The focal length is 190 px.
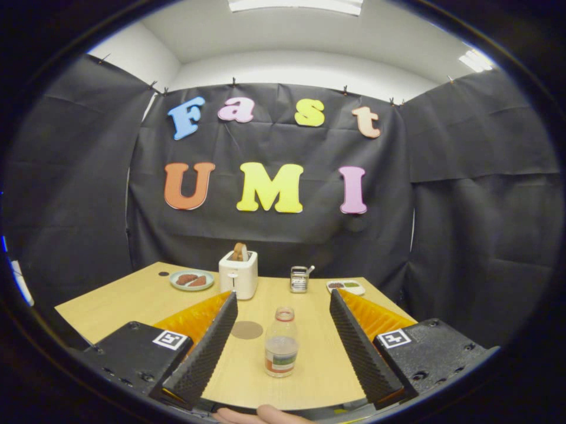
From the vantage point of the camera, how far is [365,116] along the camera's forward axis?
1107mm

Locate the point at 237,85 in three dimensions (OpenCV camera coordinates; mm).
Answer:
(-329, -1061, 1085)

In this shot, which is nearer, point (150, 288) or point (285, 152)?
point (150, 288)

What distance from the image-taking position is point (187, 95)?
41.65 inches

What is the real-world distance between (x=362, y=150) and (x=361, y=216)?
472 mm

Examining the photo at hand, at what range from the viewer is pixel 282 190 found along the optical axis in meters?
1.02

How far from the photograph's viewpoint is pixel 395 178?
1.06 metres

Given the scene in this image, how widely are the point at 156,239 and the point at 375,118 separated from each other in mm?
1698

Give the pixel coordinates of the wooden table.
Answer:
(124, 297)

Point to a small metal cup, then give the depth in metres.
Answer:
(299,278), 0.737 metres

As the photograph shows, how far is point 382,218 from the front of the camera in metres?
1.04

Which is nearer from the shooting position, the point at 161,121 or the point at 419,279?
the point at 419,279

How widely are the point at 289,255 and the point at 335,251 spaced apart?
0.25 meters

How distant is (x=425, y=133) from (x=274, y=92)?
1.07 metres

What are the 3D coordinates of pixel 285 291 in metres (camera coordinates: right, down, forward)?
(0.011, 0.365, 0.717)

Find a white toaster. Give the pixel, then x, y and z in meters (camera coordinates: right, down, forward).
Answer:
(239, 274), at (-0.150, 0.242, 0.615)

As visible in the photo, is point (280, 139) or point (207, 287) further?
point (280, 139)

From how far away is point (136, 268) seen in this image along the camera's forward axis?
0.93m

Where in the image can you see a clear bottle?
(281, 343)

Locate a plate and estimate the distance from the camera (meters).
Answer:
(191, 280), 0.702 meters

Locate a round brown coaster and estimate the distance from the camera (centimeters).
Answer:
[246,330], 42.4 centimeters

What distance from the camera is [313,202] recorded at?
101.4 cm

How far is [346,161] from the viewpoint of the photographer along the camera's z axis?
106.0cm
